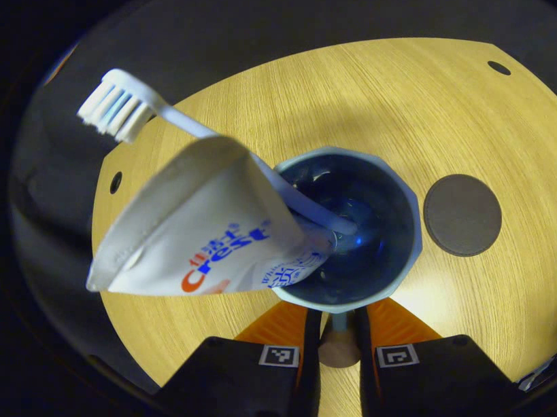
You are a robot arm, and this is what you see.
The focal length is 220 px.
1. Next: the wooden desktop at pixel <377, 102> or point <492, 284>, which is closer to the camera?
Point <492, 284>.
2. Point <301, 135> is how far from the camera?
265 mm.
3. Depth to point <298, 348>, please.
67 mm.
4. Depth estimate for point <211, 327>, please.
243 mm.
5. Along the viewing direction, how far away is point <483, 85>?
182 mm.
6. Estimate depth: point <353, 39>.
269 mm.
